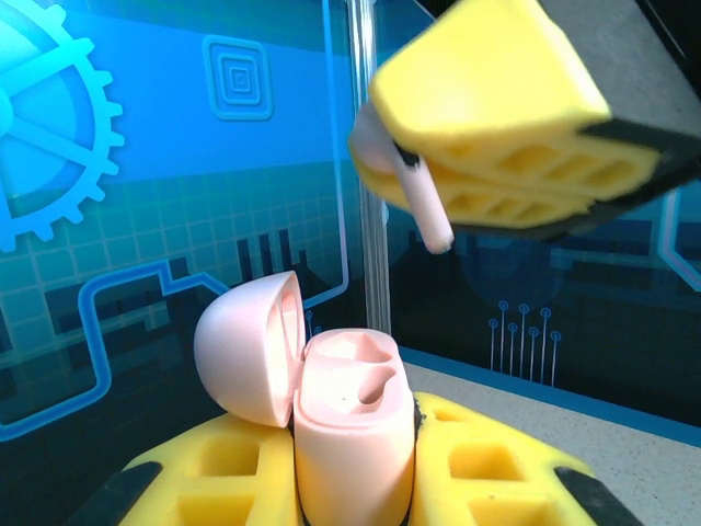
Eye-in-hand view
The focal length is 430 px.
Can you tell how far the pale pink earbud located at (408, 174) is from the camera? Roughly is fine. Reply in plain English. It's about 8 cm away.
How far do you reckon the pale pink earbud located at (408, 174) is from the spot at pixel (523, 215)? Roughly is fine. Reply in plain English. Around 5 cm.
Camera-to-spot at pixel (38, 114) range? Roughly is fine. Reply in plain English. Estimated at 45 cm.
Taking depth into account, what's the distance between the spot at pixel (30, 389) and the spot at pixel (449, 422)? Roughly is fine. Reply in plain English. It comes to 56 cm.
